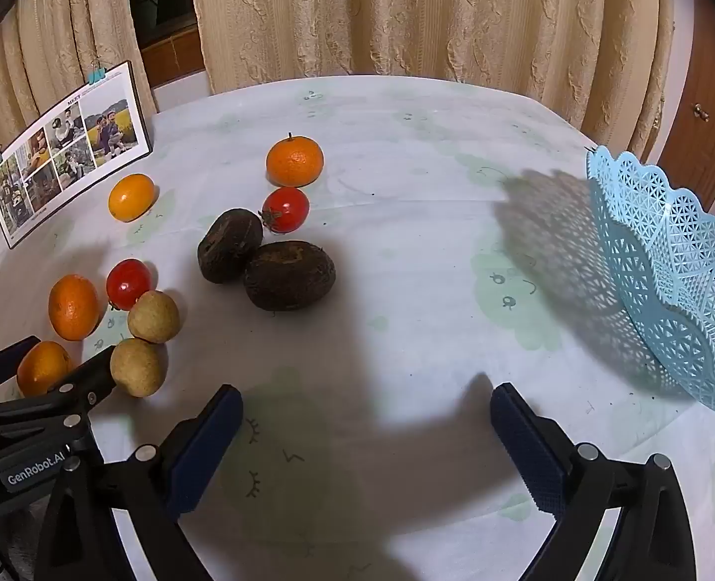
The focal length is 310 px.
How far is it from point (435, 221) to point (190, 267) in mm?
147

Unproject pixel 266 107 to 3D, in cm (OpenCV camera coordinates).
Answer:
(-11.7, -23.5, 33.1)

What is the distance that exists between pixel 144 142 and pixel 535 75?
2.545ft

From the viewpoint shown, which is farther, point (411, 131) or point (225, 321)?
point (411, 131)

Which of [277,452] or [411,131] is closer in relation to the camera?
[277,452]

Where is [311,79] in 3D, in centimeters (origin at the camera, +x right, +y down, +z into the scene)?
(-6.5, -29.2, 34.8)

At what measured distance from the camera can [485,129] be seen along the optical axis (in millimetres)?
274

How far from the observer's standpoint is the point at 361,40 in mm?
464

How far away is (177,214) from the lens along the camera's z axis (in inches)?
7.74

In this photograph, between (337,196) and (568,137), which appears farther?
(568,137)

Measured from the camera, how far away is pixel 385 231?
169 millimetres

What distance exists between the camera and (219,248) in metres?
0.134

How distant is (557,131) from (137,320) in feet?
1.527

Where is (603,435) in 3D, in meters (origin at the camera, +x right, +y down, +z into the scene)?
(0.107, 0.062, 0.090)

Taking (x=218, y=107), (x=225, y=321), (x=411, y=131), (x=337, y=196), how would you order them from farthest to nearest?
(x=218, y=107) → (x=411, y=131) → (x=337, y=196) → (x=225, y=321)

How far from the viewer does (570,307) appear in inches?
5.19

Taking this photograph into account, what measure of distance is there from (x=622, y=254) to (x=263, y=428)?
0.173 metres

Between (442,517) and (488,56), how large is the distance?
831 mm

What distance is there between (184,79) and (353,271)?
735mm

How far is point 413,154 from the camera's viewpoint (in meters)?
0.229

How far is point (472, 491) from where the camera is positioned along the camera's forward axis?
0.086m

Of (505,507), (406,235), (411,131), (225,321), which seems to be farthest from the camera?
(411,131)

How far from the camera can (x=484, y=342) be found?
12.3cm
